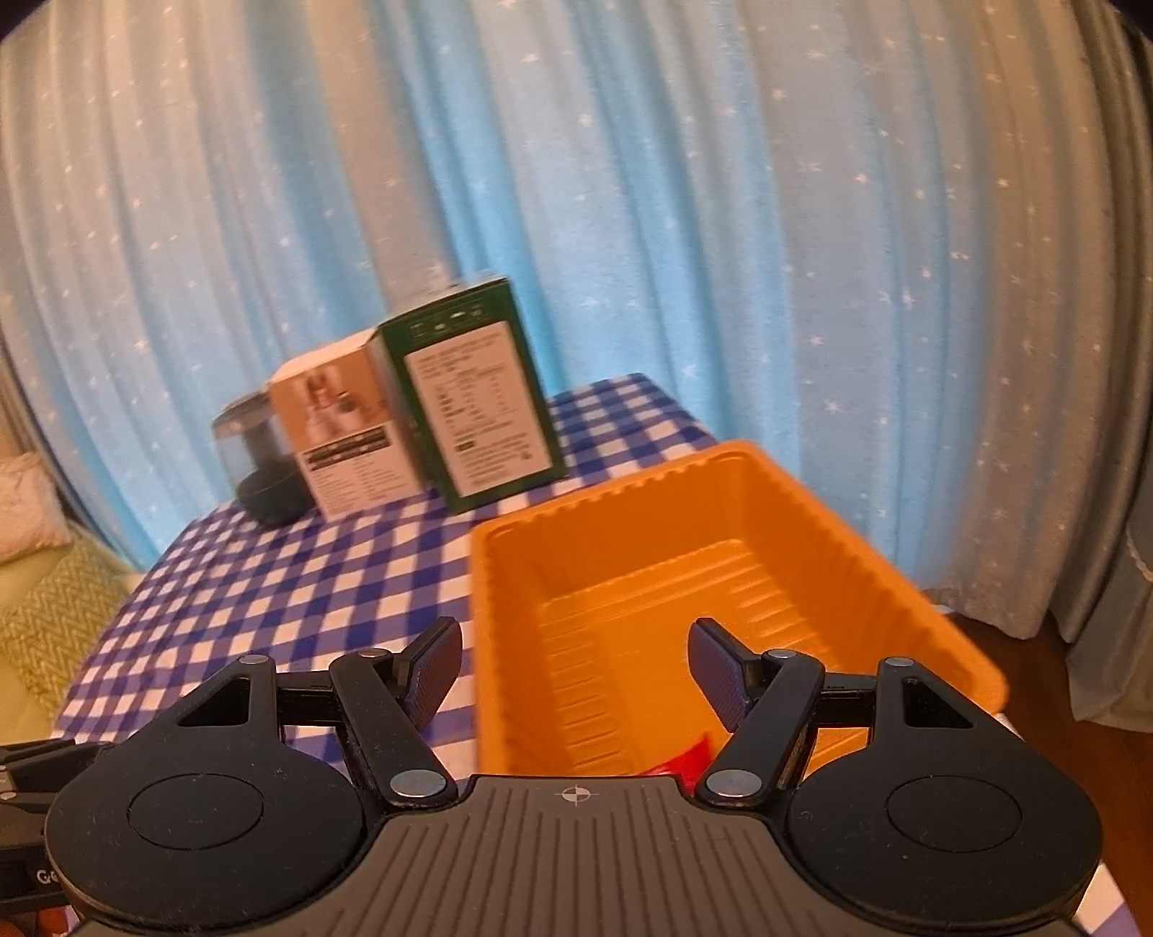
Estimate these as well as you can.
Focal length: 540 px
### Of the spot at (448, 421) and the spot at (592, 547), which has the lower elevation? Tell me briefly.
It's the spot at (592, 547).

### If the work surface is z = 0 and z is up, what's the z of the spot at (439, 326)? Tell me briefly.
Its height is 18.0 centimetres.

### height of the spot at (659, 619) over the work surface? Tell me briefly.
Its height is 0.0 centimetres.

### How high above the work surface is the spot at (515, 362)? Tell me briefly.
It's 12.6 centimetres up.

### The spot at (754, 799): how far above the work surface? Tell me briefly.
Its height is 19.0 centimetres.

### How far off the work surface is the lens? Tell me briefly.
It's 25.1 centimetres up.

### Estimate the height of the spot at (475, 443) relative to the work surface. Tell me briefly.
It's 6.5 centimetres up.

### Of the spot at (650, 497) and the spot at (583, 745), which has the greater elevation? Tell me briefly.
It's the spot at (650, 497).

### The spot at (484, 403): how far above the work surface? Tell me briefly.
Its height is 9.9 centimetres.

